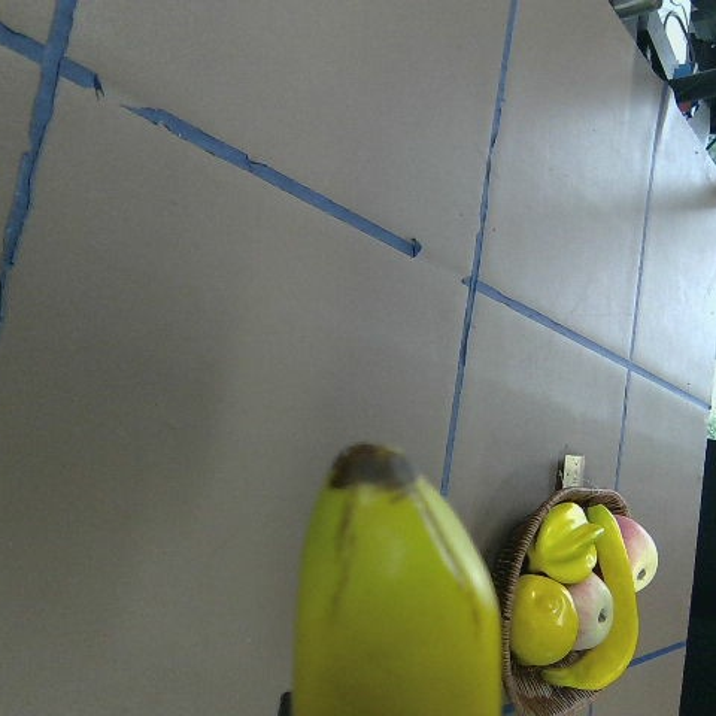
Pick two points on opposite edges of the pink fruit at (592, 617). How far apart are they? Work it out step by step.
True span ≈ 6.3 cm
Edge pixels: (588, 578), (595, 645)
Span in the image = sqrt((595 - 588)^2 + (645 - 578)^2) = 67 px
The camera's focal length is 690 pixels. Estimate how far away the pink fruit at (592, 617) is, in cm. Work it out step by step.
Depth = focal length * true span / span in the image = 690 * 6.3 / 67 = 64.9 cm
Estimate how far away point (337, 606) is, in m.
0.122
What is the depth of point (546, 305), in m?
0.730
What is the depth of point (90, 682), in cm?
36.0
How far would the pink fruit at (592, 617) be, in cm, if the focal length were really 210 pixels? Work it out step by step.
Depth = focal length * true span / span in the image = 210 * 6.3 / 67 = 19.7 cm
